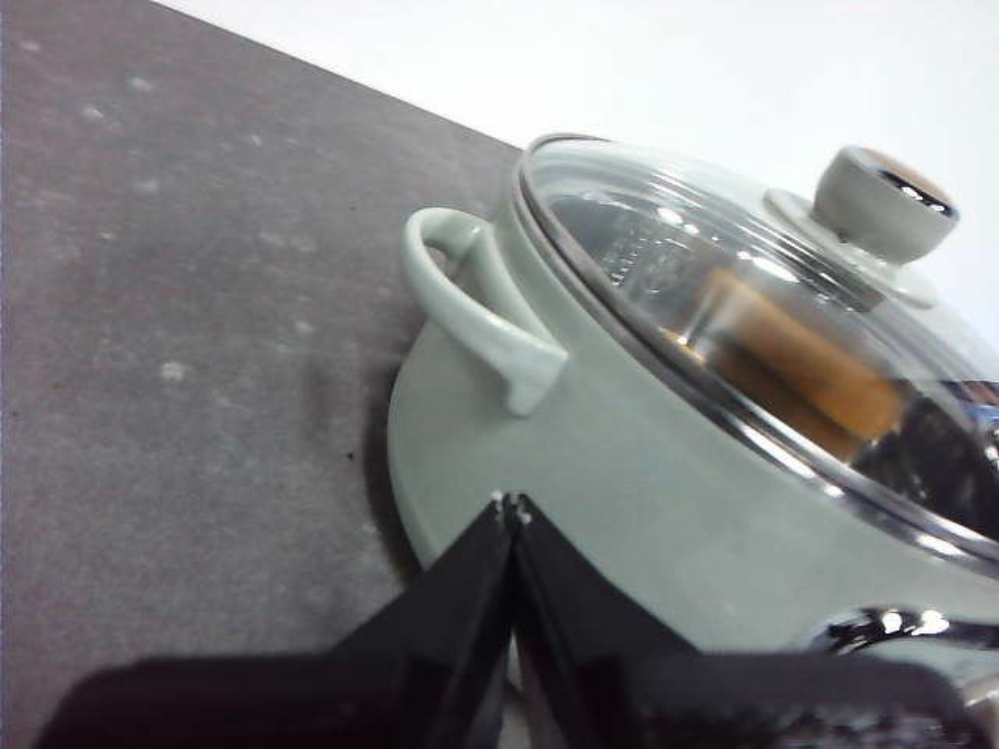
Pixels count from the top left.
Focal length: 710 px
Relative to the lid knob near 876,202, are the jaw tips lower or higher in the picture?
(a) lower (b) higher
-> (a)
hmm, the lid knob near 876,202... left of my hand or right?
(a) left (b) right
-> (b)
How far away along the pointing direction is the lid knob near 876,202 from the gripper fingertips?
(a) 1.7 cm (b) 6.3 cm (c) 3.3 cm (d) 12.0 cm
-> (d)
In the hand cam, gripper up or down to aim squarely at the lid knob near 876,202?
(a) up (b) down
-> (a)
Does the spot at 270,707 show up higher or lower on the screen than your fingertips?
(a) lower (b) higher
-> (a)
